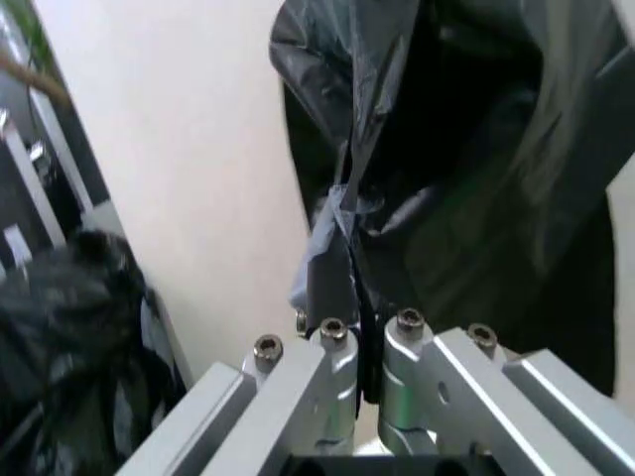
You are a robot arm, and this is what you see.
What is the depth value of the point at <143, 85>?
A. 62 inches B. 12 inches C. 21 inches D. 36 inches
C.
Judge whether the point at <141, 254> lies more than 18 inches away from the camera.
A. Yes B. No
A.
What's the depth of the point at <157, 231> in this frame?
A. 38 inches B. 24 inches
B.
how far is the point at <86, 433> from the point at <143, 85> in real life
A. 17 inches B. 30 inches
A.
